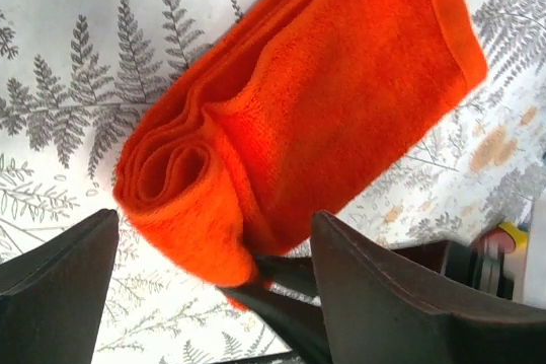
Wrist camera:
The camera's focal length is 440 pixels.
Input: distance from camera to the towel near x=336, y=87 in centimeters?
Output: 22.1 centimetres
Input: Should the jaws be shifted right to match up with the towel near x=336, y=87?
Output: yes
